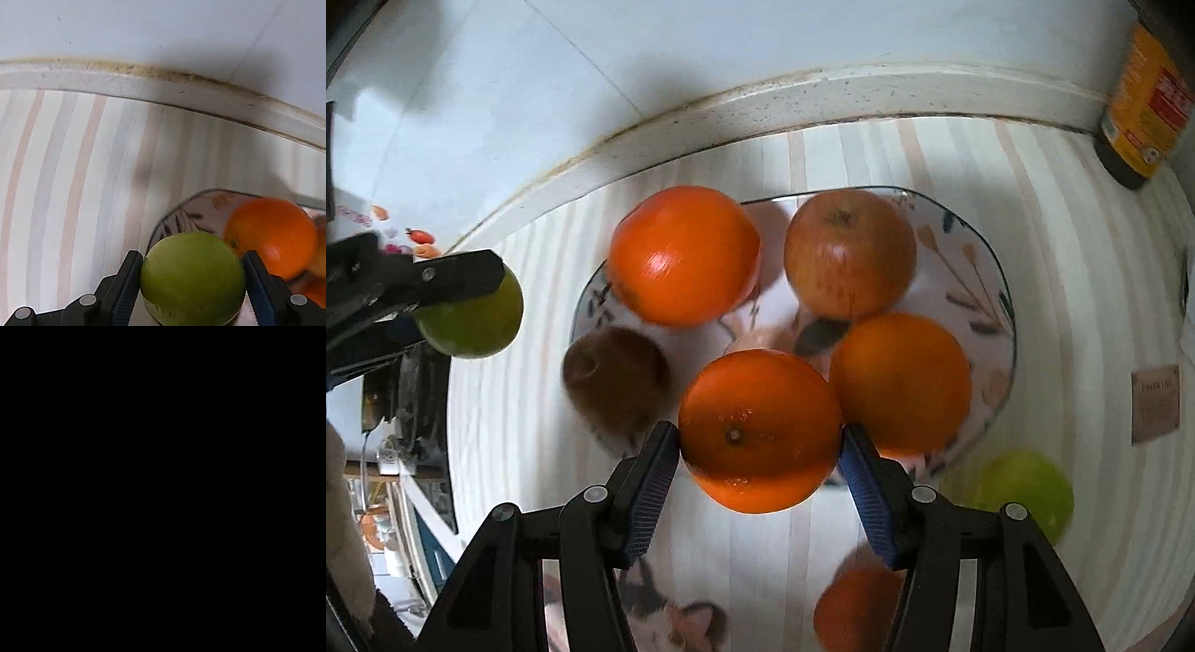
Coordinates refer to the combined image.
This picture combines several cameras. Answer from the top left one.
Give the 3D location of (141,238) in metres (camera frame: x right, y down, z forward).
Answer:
(-0.021, 0.071, 0.211)

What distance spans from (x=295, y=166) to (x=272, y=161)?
3.4cm

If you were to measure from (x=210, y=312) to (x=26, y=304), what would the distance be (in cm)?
21.2

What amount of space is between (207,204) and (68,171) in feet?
0.463

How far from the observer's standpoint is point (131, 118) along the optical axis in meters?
0.240

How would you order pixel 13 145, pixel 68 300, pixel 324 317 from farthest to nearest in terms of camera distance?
pixel 13 145, pixel 68 300, pixel 324 317

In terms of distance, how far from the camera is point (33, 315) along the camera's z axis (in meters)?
0.062

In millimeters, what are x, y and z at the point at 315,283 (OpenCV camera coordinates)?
(162, 126, 181)

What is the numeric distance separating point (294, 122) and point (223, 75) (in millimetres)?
97

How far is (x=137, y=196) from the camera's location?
220 mm

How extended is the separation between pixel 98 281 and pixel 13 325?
0.506ft

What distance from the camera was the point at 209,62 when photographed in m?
0.187

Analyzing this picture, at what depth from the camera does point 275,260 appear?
0.465ft

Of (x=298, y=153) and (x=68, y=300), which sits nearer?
(x=68, y=300)

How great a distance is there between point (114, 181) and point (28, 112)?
0.136 meters

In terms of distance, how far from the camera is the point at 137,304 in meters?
0.193

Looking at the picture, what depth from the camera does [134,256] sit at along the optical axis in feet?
0.344

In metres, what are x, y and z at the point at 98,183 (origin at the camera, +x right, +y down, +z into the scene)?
(-0.063, 0.019, 0.220)

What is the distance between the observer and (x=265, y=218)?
15.4cm

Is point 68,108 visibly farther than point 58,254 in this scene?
Yes

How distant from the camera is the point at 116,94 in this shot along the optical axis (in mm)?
238

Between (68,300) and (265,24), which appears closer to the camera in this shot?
(265,24)

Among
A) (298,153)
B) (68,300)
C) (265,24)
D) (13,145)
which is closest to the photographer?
(265,24)
